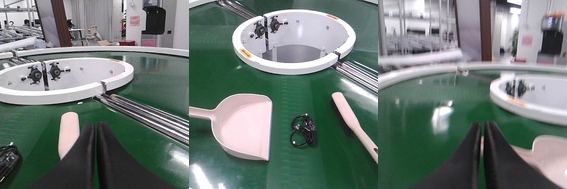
Operator: Is the dustpan seen at (x=563, y=161) sitting left or right of the fingertips?
Robot: That's right.
Operator: what's the forward distance to the dustpan seen at (x=563, y=161) from the fingertips along the gripper's axis
Robot: 23.5 cm in the pointing direction.
